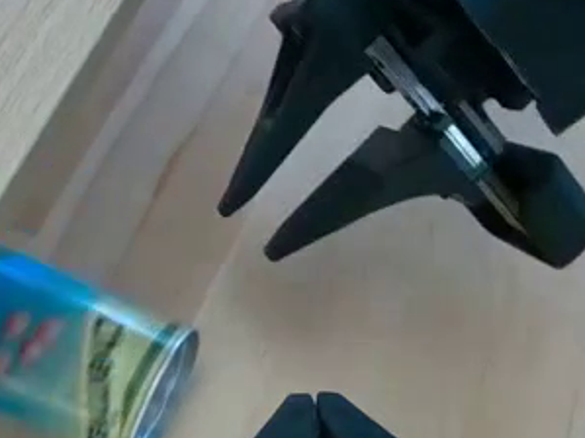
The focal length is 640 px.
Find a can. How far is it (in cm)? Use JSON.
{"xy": [55, 354], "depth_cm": 24.6}
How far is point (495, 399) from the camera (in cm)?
30.7
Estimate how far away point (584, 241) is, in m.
0.24
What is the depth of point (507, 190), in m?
0.24
